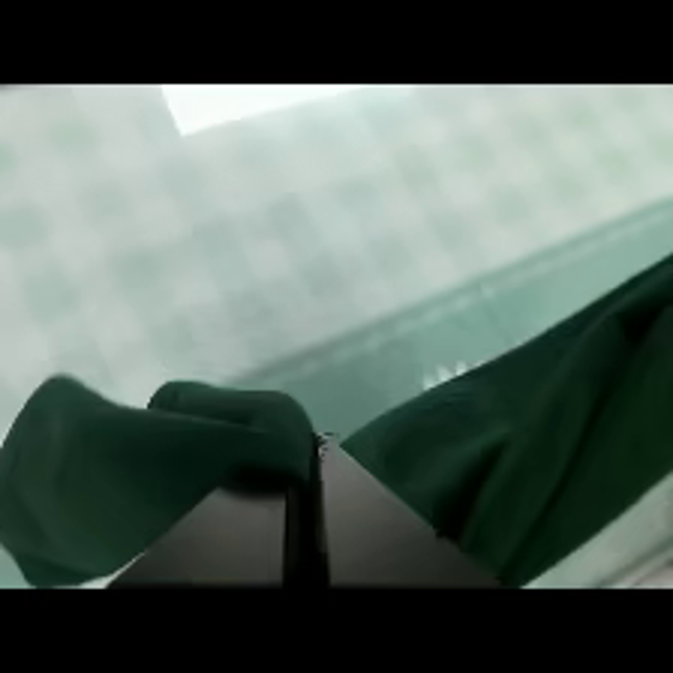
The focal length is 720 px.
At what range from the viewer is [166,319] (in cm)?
64.1

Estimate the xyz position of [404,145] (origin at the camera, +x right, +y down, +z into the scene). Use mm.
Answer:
(97, -218, 776)

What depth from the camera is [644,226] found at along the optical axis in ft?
2.63

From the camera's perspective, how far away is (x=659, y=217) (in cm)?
81.3

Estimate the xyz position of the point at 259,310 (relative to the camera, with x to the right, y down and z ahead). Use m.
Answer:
(-0.049, -0.034, 0.663)

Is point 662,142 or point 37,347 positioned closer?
point 37,347

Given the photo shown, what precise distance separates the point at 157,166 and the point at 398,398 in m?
0.32

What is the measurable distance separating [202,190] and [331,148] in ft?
0.49

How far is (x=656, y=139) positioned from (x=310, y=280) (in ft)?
1.58

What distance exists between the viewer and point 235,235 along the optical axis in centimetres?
68.9

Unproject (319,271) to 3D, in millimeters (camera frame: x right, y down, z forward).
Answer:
(6, -73, 693)

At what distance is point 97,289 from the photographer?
638mm

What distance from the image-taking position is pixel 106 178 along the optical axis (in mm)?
683

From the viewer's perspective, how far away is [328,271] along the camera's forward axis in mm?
695

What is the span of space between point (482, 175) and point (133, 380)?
0.43 meters

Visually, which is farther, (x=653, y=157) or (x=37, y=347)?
(x=653, y=157)

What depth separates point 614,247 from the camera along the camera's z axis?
0.78 metres

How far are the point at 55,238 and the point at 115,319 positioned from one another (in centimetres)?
9.6

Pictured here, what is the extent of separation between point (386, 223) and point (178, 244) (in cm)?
20.9

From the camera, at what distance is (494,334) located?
2.324 ft
